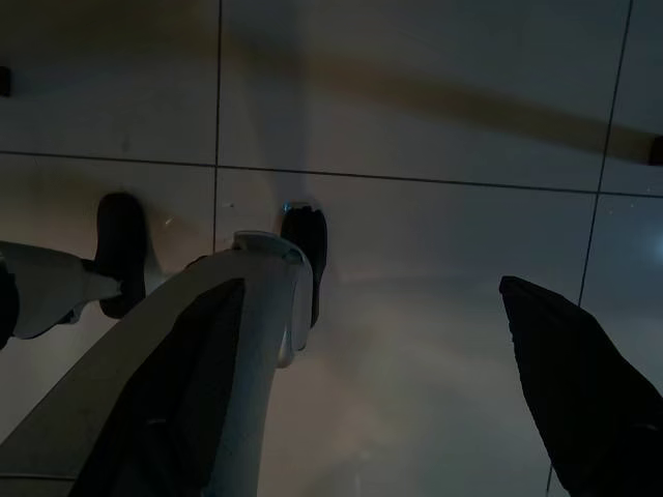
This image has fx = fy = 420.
i need the depth for the point at 429,173
Give it in cm.
59.2 centimeters
i need the depth for the point at 262,23
Give it in cm.
58.3 centimeters
i need the depth for the point at 224,98
Give it in cm.
59.7 centimeters
i need the depth for the point at 549,207
Give it in cm.
59.6 centimeters
i need the depth for the point at 541,178
Give it in cm.
59.3 centimeters
i need the depth for the point at 229,175
Give it in cm.
60.3 centimeters
Report the depth value at the point at 632,61. Give it in cm.
57.4 centimeters
Roughly how far is the point at 632,61 from the point at 262,23 in the actual scene? Give it in cm.
51.7 centimeters
